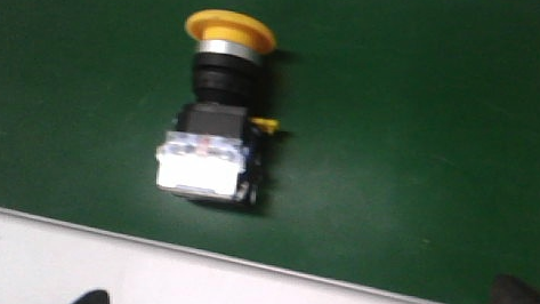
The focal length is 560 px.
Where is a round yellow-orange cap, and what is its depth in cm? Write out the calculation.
Pixel: (211, 23)
Edge pixels: (187, 19), (274, 38)
Size in the image = √((274 - 187)² + (38 - 19)²) = 89 px
Real size ≈ 3.6 cm
Distance = focal length × real size / size in the image = 560 × 3.6 / 89 = 22.7 cm
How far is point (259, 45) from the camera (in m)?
0.23
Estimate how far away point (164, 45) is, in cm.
25.7
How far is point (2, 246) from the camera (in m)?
0.32
